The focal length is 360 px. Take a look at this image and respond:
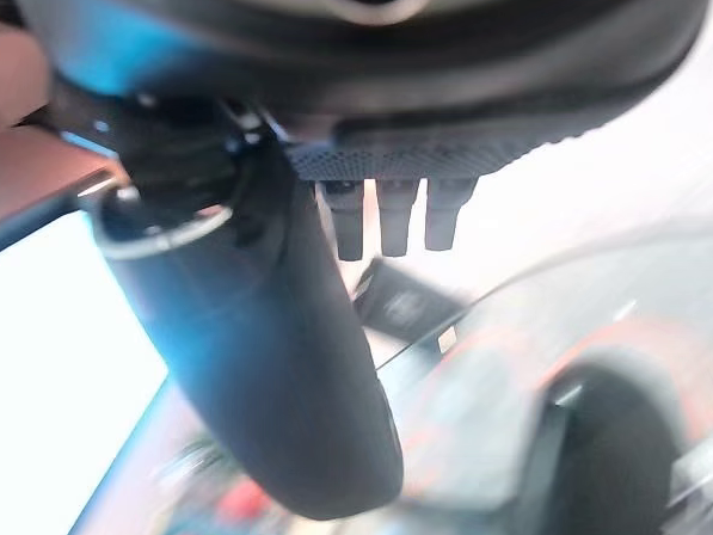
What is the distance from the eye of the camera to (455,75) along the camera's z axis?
4.6 centimetres

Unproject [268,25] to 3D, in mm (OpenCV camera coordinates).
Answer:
(-10, -27, 41)

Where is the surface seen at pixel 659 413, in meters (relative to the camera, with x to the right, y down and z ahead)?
(0.176, 0.085, 0.202)

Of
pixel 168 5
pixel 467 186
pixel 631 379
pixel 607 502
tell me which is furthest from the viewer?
pixel 631 379

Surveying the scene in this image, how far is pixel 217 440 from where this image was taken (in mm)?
68

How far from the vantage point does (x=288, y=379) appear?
62 millimetres

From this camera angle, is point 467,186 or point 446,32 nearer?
point 446,32

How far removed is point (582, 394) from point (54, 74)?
0.301 metres

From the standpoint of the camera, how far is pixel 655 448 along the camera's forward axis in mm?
188

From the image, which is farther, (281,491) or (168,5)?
(281,491)

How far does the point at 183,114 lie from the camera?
50 millimetres

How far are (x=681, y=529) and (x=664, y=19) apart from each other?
0.237 metres

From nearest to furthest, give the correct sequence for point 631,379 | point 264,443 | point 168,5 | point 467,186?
point 168,5 < point 264,443 < point 467,186 < point 631,379

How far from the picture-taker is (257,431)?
67 millimetres

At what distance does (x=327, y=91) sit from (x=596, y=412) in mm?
271

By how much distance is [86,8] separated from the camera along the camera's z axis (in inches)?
1.58

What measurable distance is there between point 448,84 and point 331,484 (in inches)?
3.13

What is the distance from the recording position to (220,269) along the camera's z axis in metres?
0.052

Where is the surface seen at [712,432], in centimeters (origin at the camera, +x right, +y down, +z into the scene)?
(19.6, 9.1, 18.8)

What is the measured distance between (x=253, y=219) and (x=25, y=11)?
3.6cm

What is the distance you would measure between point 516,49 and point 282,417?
0.220 ft

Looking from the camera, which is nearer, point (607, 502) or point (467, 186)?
point (467, 186)

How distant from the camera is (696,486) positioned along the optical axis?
0.166 m
